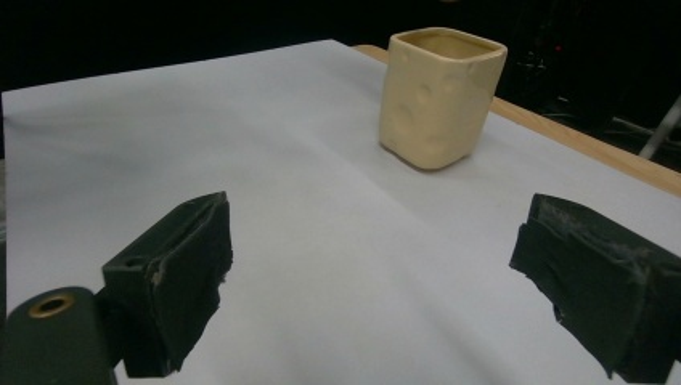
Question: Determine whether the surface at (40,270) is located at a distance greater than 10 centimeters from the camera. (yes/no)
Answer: Yes.

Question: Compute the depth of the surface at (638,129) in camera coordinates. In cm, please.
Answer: About 158.3 centimeters.

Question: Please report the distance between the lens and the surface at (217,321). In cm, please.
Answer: About 20.9 centimeters.

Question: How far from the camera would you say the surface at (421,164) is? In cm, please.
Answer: About 33.1 centimeters.

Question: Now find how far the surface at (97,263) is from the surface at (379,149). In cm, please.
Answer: About 26.3 centimeters.

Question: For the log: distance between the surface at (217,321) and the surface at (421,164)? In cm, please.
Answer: About 22.0 centimeters.

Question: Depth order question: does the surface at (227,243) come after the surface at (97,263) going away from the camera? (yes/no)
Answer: No.

